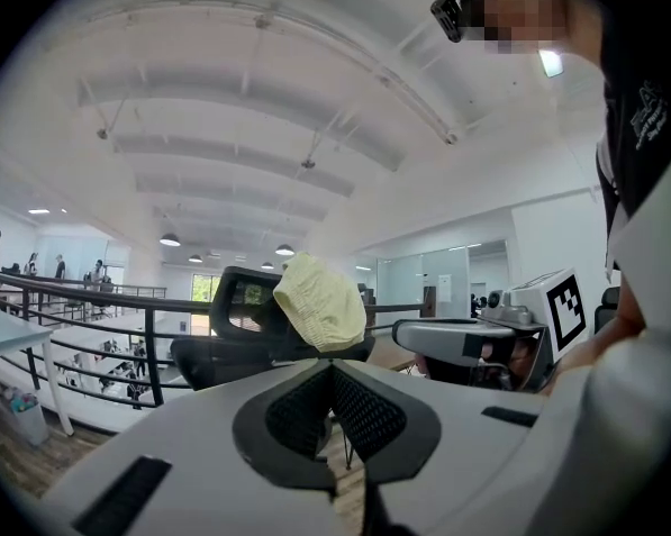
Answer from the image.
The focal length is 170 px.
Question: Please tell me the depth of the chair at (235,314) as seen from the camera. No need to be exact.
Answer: Its depth is about 0.3 m.

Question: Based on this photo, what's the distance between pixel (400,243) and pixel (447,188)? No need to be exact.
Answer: Roughly 1.7 m.

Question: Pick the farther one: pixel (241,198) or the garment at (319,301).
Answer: My answer is pixel (241,198).

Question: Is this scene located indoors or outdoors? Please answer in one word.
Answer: Indoors

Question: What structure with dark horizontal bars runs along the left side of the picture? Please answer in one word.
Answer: Railing

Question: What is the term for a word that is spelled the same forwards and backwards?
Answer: A palindrome

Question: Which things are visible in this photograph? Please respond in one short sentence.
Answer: The photograph shows a black office chair, a pale yellow cloth item, a dark railing, ceiling lamps, a box with a black-and-white marker, and part of a person.

